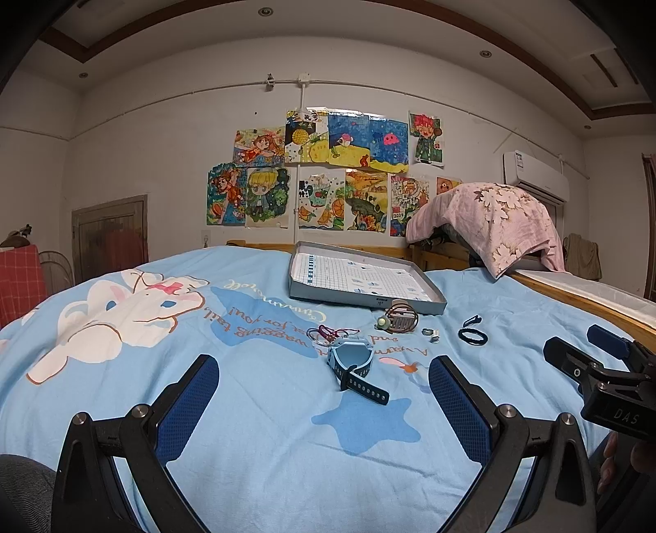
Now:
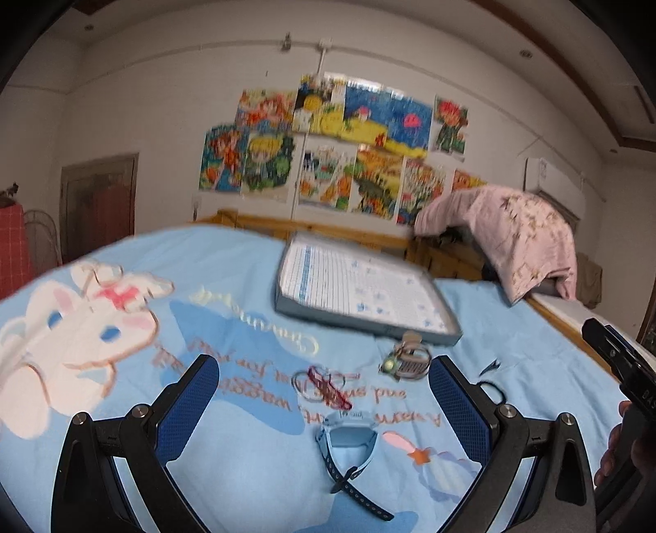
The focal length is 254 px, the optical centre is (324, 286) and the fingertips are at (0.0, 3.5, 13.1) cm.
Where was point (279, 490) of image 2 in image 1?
[300, 384]
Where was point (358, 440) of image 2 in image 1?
[359, 359]
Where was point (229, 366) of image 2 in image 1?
[259, 323]
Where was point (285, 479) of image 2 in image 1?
[305, 379]
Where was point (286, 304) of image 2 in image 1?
[298, 289]
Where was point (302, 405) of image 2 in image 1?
[315, 346]
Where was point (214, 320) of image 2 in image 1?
[244, 298]
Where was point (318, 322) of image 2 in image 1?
[324, 303]
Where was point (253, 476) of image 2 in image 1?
[280, 374]
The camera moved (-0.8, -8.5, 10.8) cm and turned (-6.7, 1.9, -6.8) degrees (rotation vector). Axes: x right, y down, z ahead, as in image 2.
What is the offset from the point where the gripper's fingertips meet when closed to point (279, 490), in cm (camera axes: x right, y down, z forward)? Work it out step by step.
Same point in image 1: (300, 384)
Lens distortion: too large to triangulate
Estimated depth ≈ 14.2 cm
Right of the camera ≈ -3.4 cm
Down from the camera ≈ 15.3 cm
From the fingertips = (right, down, depth) - fingertips = (-3.4, 15.3, 14.2) - (0.0, 3.5, 13.1) = (-3.4, 11.8, 1.1) cm
Between the fingers? no
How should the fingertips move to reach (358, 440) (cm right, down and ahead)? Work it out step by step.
Same point in image 1: (359, 359)
Lens distortion: too large to triangulate
Estimated depth ≈ 20.1 cm
Right of the camera ≈ 3.2 cm
Down from the camera ≈ 14.2 cm
From the fingertips = (right, down, depth) - fingertips = (3.2, 14.2, 20.1) - (0.0, 3.5, 13.1) = (3.2, 10.7, 7.0) cm
Between the fingers? no
